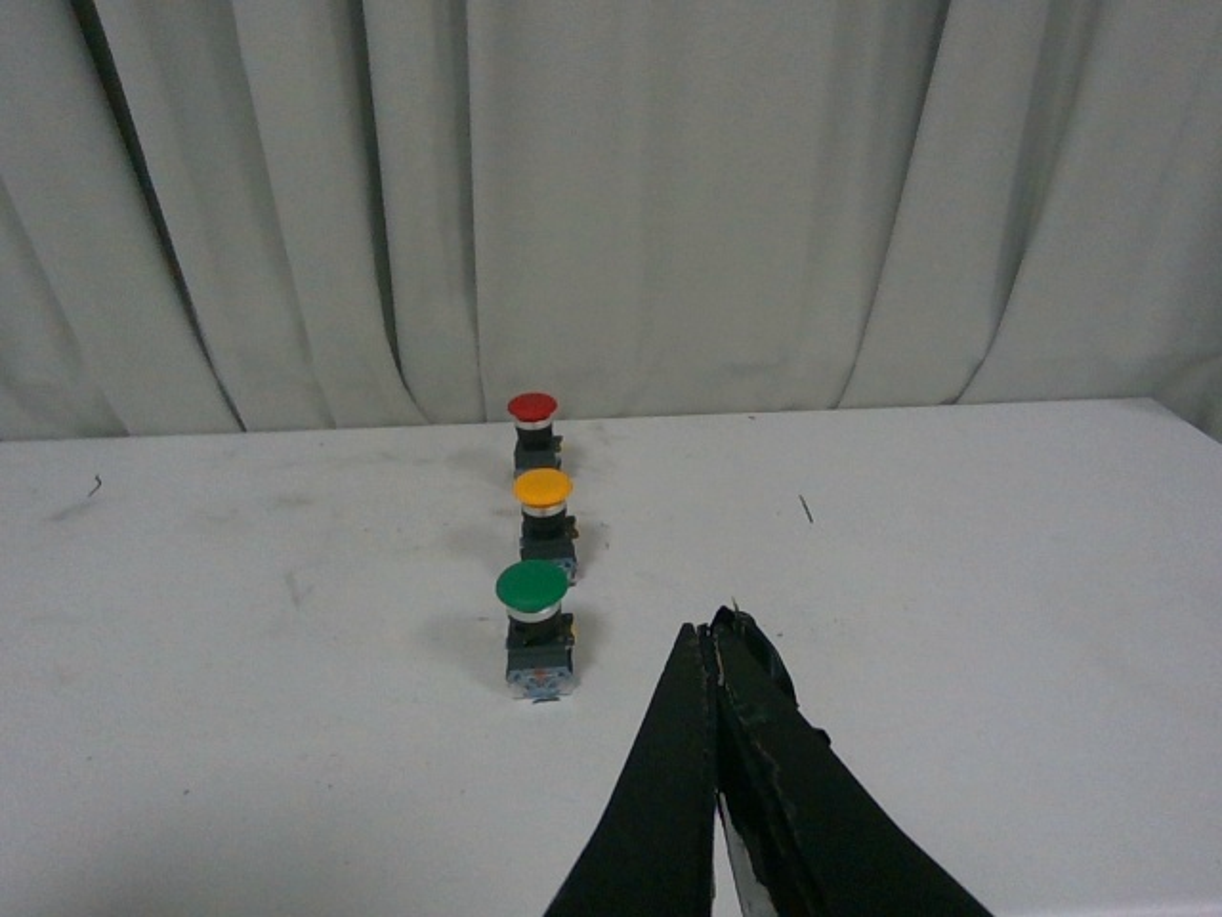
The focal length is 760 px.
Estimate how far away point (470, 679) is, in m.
0.45
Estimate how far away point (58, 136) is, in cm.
54.9
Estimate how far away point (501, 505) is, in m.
0.60
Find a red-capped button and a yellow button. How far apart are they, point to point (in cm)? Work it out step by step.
Red-capped button: at (531, 405), depth ≈ 57.9 cm
Yellow button: at (541, 488), depth ≈ 47.8 cm
Difference in the image plane ≈ 6.2 cm
Depth difference = 57.9 − 47.8 = 10.1 cm
Straight-line distance = √(difference in the image plane² + depth difference²) = √(6.2² + 10.1²) = 11.9 cm
